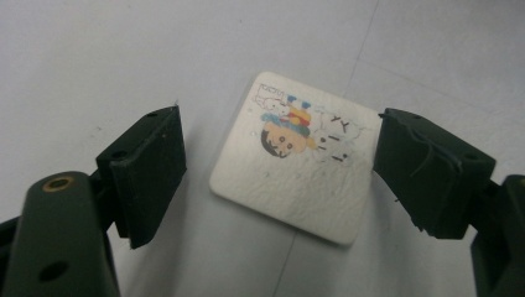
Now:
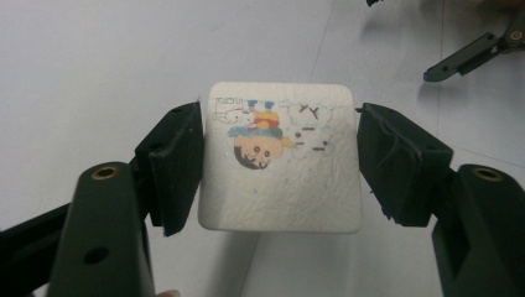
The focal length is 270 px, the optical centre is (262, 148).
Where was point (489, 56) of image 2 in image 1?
moved
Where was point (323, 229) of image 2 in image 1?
moved
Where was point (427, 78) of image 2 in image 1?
moved
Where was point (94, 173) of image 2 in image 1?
on the gripper
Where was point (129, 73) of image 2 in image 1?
out of view
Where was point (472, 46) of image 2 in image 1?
moved
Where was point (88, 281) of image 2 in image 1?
on the gripper
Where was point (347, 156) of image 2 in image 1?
moved
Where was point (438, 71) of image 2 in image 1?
moved
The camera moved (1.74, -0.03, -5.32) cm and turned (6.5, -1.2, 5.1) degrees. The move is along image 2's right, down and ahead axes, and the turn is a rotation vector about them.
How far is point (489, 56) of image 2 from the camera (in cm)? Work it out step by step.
In image 1: it moved, so can't triangulate
Depth by eye ≈ 17.1 cm
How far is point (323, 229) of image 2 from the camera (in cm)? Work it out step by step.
In image 1: it moved, so can't triangulate
Depth by eye ≈ 8.5 cm
